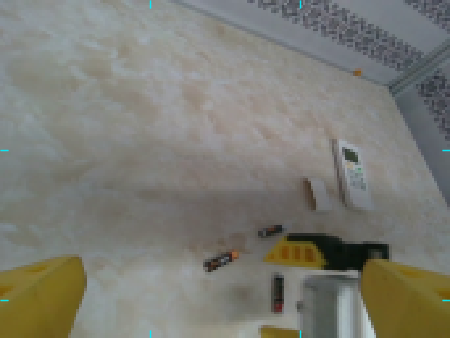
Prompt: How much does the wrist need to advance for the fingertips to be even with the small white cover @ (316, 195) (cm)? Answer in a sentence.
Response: The axial distance from the jaws to the small white cover @ (316, 195) is 29.8 centimeters.

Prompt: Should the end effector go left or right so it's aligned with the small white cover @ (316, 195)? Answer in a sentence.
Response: The side of the gripper that the small white cover @ (316, 195) is on is the right.

